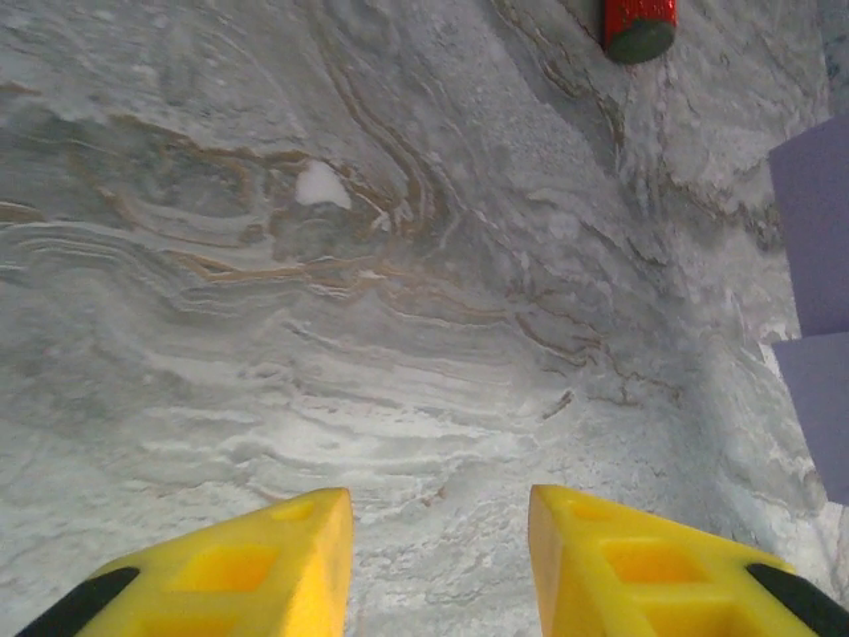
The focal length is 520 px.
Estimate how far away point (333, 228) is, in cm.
19.5
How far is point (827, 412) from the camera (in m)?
0.26
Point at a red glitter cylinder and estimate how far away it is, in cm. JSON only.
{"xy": [638, 25], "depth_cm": 28.8}
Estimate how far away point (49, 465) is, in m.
0.14
